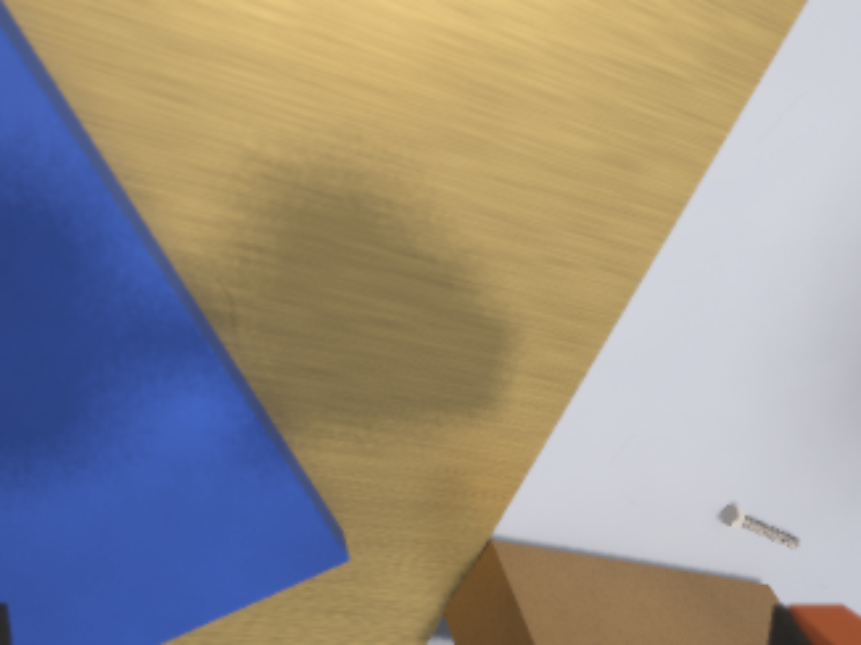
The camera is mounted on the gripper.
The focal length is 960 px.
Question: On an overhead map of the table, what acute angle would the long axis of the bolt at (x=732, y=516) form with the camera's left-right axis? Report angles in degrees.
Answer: 37

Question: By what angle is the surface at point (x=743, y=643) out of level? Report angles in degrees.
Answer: 90

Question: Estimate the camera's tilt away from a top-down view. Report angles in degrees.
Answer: 38

